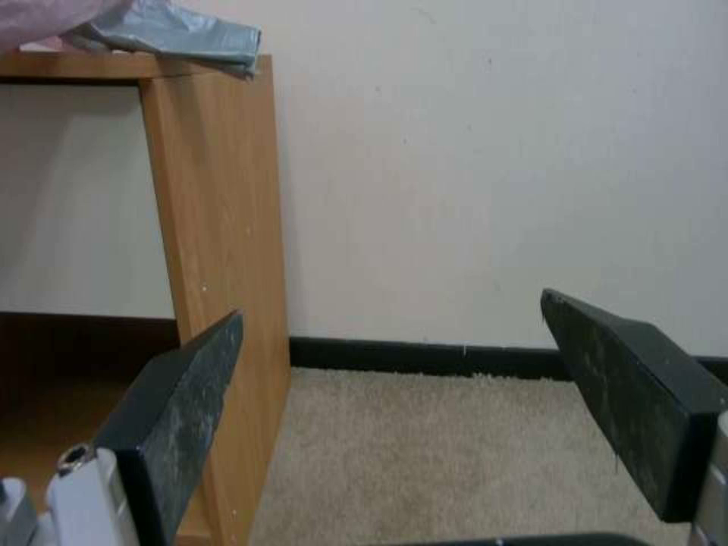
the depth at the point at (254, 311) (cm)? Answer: 50.0 centimetres
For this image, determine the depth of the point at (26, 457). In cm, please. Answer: 48.9 centimetres
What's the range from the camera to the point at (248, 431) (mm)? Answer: 482 millimetres
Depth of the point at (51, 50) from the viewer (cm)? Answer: 25.5 centimetres
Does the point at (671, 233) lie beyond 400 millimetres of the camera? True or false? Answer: True
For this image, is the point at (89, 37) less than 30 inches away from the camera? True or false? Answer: True
